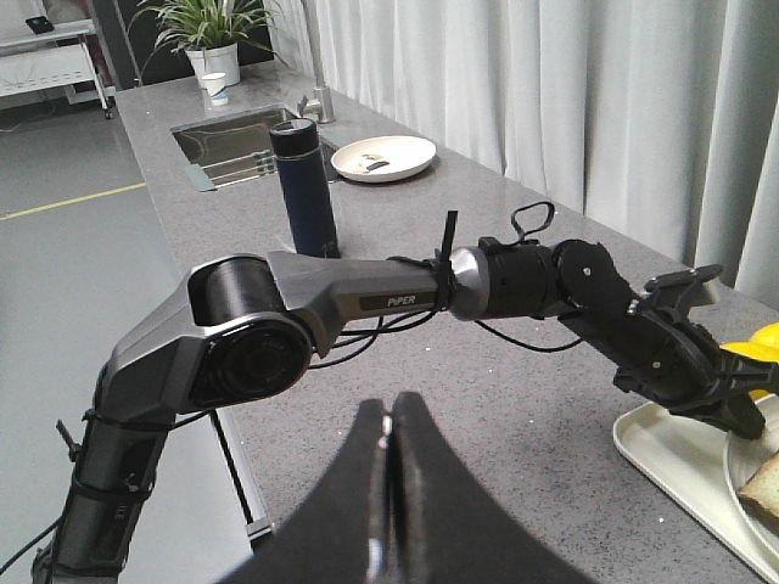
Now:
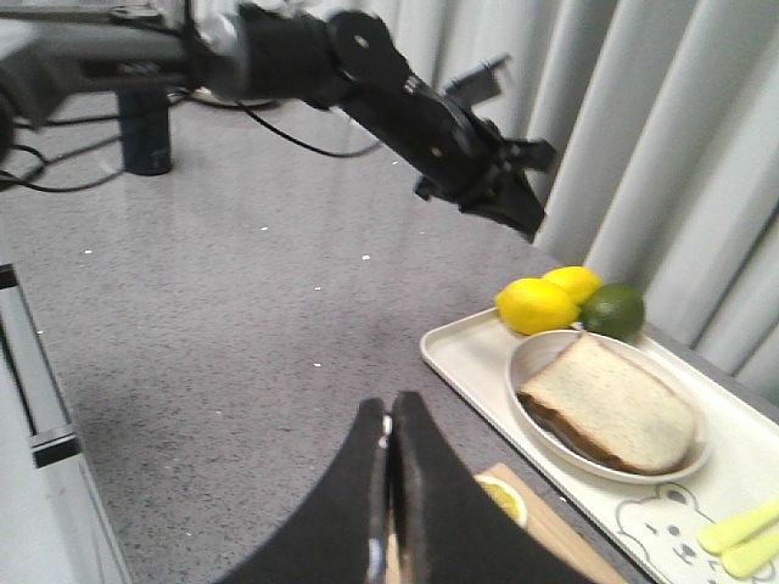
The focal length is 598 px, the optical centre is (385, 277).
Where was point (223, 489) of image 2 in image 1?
out of view
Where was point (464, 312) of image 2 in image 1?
hidden
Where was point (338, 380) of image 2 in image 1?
[525, 480]
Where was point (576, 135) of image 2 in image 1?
[771, 164]
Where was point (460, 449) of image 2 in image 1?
[676, 565]
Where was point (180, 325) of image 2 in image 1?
hidden
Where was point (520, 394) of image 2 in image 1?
[742, 498]
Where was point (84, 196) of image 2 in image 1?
hidden
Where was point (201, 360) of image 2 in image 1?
hidden
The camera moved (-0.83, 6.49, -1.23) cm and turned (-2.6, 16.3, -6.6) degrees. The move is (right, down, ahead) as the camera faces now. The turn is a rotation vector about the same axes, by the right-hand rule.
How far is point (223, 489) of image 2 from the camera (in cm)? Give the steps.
In image 1: out of view, so can't triangulate
Estimated depth: about 46.9 cm
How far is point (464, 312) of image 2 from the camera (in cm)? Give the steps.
In image 1: hidden, so can't triangulate
Estimated depth: about 71.7 cm
